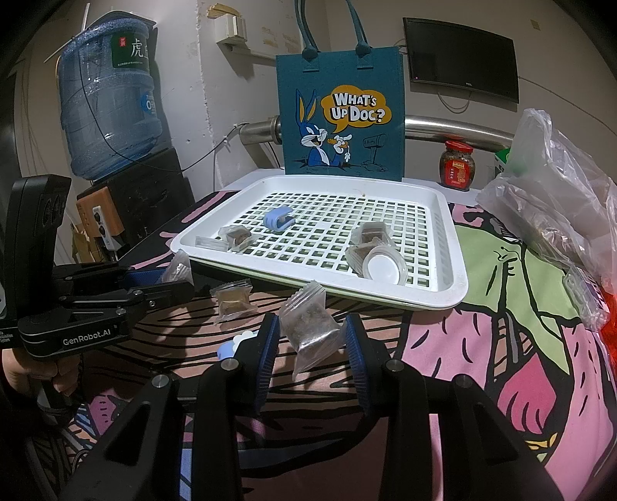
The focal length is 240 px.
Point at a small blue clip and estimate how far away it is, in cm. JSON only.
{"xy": [275, 220], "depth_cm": 27.5}
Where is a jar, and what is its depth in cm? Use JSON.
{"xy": [457, 166], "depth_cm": 39.6}
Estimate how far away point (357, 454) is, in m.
0.10
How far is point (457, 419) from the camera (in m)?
0.05
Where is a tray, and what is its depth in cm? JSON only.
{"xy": [328, 205], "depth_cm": 34.7}
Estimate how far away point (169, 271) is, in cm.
17.0
